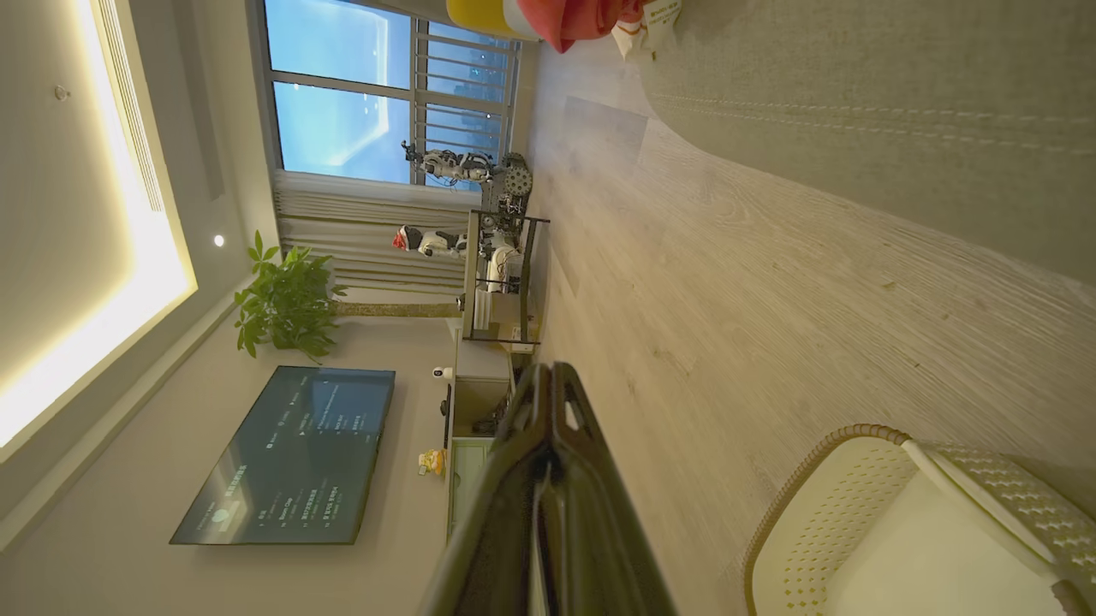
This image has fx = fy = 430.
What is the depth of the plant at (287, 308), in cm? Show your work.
Actual size ~ 76.9 cm
Edge pixels: (276, 348), (304, 249)
Size in the image = sqrt((304 - 276)**2 + (348 - 249)**2) = 103 px
Distance = focal length * actual size / size in the image = 430 * 76.9 / 103 = 321.0 cm
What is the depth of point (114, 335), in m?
2.38
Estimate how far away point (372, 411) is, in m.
2.51
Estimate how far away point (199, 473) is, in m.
2.11
